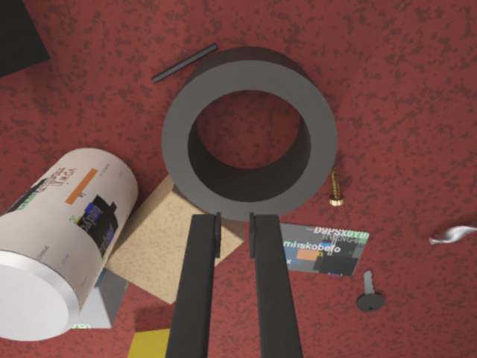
gripper pushed 0.05 m where it points... still short of the box at (163, 241)? Answer: Yep
Is the gripper currently to the right of the bolt, so that it must move left? Answer: Nope
L/R offset to the driver bit at (185, 63) from the tips? Answer: Left by 0.033 m
Should the end effector go left or right so it's aligned with the roll of tape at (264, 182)? Answer: Right
If you want to line up with the surface at (53, 22), is it a left or a right move? Answer: Left
